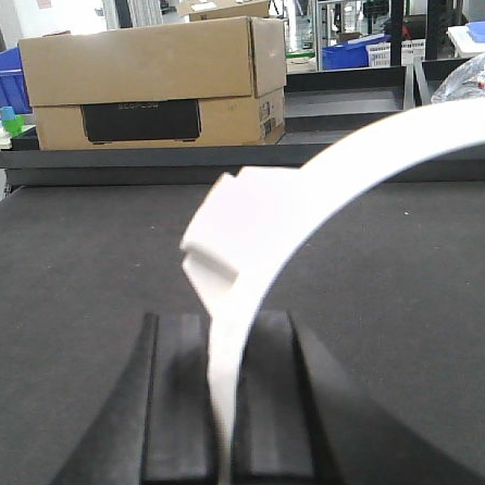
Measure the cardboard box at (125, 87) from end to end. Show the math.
True span ≈ 51.8 cm
Edge pixels: (29, 93), (285, 78)
Apparent span = √((285 - 29)² + (93 - 78)²) = 256 px
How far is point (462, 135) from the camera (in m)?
0.09
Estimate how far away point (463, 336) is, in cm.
58.1
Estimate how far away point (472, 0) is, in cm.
252.8
